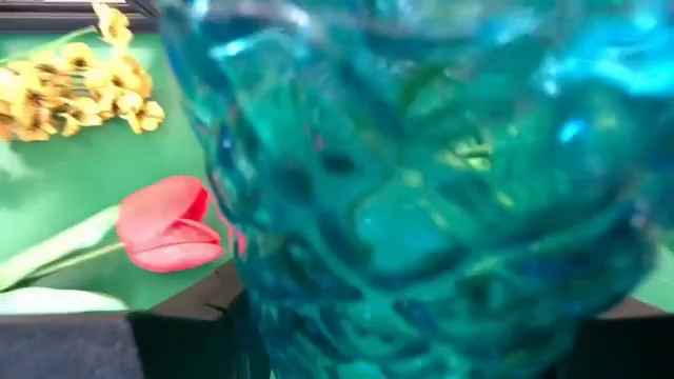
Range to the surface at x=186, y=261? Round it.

17 centimetres

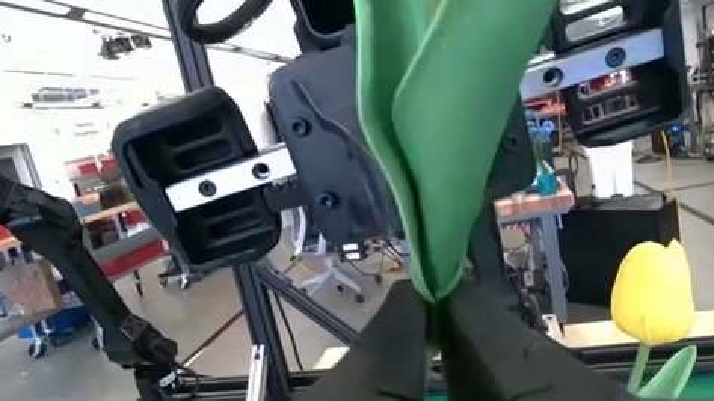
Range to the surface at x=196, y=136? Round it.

17 centimetres

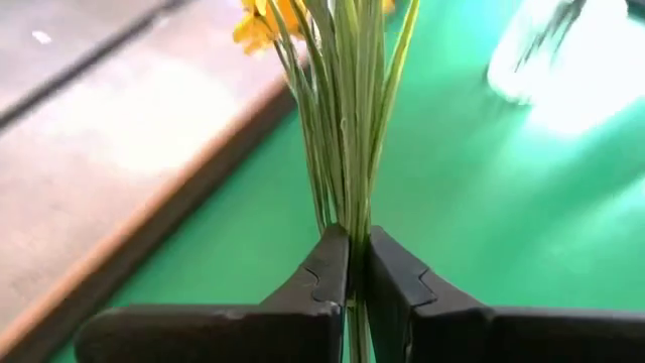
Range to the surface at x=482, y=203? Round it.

26 centimetres

